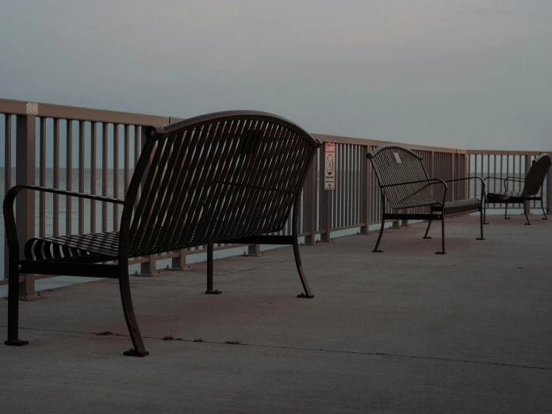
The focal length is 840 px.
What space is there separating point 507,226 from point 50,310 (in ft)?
24.9

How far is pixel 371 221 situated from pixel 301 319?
602 centimetres

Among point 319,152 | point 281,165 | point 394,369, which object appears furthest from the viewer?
point 319,152

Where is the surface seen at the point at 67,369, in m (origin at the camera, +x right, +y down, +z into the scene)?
(-0.69, 0.54, 2.75)

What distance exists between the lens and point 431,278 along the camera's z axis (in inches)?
206

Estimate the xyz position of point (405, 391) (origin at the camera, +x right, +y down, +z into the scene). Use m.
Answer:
(0.39, 0.56, 2.52)

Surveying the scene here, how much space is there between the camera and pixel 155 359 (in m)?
2.92

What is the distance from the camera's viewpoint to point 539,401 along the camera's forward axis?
95.7 inches

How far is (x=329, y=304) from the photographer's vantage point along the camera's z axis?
416 cm

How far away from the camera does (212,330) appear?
347cm

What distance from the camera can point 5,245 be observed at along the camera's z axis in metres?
4.48

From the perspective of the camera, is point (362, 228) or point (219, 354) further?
point (362, 228)

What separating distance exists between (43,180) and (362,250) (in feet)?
11.1

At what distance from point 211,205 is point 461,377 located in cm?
137

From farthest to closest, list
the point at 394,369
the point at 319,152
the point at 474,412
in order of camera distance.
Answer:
the point at 319,152 → the point at 394,369 → the point at 474,412

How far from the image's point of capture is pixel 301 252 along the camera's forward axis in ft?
22.7

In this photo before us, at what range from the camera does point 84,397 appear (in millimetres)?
2409

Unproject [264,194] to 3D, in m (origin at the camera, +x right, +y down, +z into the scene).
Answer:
(-0.06, -0.06, 4.06)

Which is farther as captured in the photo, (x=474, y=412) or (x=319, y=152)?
(x=319, y=152)

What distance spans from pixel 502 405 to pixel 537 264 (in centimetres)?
384

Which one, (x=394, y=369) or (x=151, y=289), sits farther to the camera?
(x=151, y=289)

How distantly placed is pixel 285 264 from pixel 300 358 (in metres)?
3.05

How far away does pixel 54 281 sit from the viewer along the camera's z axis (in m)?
5.25
